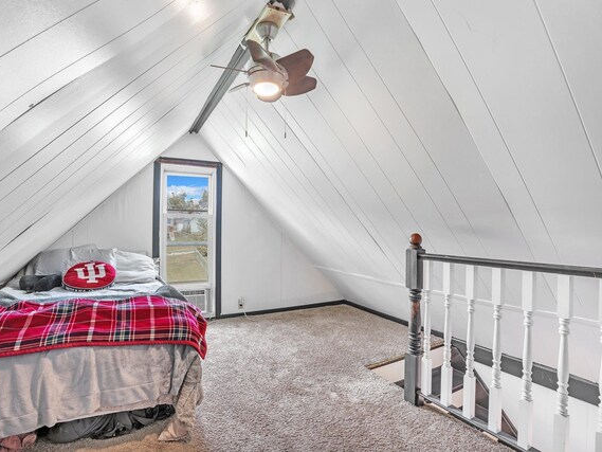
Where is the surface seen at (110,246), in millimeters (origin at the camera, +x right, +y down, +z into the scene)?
(-2143, 226, 3512)

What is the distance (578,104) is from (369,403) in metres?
1.88

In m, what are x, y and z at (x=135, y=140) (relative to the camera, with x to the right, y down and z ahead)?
(-1.18, -0.61, 2.23)

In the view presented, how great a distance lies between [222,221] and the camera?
4.05m

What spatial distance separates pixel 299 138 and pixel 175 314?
1.55 meters

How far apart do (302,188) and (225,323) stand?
1.91 m

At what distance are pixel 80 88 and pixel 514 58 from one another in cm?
149

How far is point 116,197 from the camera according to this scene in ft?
11.6

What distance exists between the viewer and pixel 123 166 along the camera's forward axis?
2.68 meters

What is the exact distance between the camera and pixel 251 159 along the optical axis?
3.34 m

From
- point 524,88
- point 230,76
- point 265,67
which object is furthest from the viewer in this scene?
point 230,76

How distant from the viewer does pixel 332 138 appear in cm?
223

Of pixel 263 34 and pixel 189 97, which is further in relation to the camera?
pixel 189 97

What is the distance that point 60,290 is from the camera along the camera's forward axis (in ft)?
8.26

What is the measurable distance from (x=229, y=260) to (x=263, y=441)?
2623mm

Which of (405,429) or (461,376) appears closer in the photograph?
(405,429)

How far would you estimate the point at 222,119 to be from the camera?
305cm

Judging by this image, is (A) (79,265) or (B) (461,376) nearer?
(A) (79,265)

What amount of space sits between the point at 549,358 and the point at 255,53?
2905mm

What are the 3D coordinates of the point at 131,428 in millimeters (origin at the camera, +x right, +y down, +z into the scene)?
(-934, 1112, 1725)

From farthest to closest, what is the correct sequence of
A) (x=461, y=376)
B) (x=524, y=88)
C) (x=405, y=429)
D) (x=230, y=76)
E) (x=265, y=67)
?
(x=461, y=376)
(x=230, y=76)
(x=405, y=429)
(x=265, y=67)
(x=524, y=88)

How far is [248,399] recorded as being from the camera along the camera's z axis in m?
2.09

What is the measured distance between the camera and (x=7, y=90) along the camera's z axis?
2.14 ft
